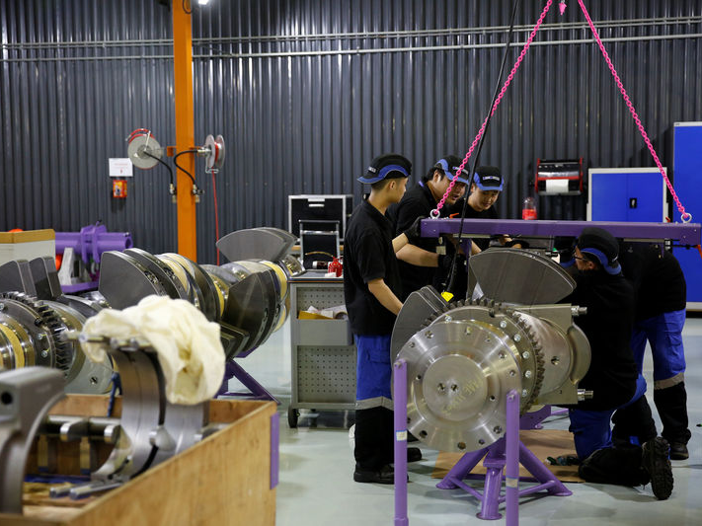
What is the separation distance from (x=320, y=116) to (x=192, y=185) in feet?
11.8

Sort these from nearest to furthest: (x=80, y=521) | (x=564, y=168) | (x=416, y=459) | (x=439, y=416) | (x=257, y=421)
(x=80, y=521), (x=257, y=421), (x=439, y=416), (x=416, y=459), (x=564, y=168)

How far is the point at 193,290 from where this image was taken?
351cm

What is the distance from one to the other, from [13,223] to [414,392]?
943cm

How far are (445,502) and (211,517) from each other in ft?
7.18

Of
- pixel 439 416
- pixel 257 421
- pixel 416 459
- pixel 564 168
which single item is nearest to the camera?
pixel 257 421

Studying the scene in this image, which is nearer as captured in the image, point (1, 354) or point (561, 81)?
point (1, 354)

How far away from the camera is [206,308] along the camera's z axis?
3623 millimetres

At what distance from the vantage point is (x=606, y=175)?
29.3 feet

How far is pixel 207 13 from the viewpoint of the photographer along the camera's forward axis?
33.3ft

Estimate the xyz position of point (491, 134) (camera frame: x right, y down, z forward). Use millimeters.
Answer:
(1711, -1566, 9582)

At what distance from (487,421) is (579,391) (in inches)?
24.1

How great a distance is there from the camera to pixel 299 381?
474 cm

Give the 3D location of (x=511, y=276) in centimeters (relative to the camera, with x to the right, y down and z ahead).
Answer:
(61, 5, 296)

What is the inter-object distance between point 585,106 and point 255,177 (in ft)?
13.7

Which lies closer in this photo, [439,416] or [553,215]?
[439,416]

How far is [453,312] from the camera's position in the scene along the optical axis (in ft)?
8.84

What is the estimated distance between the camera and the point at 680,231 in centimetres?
314

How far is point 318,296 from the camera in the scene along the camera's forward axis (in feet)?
15.7

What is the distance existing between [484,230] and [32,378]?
95.0 inches

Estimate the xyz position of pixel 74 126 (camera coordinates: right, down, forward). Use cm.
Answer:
(-364, -179, 1043)

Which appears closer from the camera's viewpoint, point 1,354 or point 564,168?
point 1,354

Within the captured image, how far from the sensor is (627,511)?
10.8 ft
